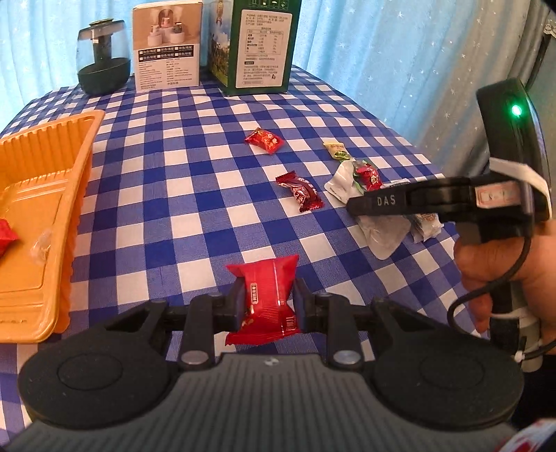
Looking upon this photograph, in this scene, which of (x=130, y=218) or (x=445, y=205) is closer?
(x=445, y=205)

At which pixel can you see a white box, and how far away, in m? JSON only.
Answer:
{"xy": [167, 45], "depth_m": 0.384}

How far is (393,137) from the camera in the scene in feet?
1.41

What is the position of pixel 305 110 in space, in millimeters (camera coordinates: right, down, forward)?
(60, -192, 424)

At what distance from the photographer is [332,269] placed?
22.5 centimetres

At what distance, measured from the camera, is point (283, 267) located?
0.486 ft

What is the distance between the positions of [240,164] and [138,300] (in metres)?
0.20

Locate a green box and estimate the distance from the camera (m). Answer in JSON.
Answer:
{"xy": [259, 45], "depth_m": 0.382}

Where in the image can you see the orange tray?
[80, 181]

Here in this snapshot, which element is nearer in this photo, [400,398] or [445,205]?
[400,398]

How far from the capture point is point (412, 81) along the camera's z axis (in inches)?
29.54

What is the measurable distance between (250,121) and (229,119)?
32mm

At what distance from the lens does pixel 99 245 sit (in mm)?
203

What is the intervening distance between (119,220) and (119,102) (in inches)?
12.37

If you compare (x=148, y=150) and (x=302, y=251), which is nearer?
(x=302, y=251)

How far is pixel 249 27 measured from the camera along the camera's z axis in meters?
0.35

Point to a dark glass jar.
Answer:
(103, 59)

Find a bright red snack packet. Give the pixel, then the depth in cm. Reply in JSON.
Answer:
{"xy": [268, 285], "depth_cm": 14.2}

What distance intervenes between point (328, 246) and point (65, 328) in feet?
0.81

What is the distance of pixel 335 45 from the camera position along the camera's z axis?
67.9 cm

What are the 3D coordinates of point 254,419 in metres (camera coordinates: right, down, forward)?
(-0.003, 0.040, 0.040)

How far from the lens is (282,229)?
0.25 m
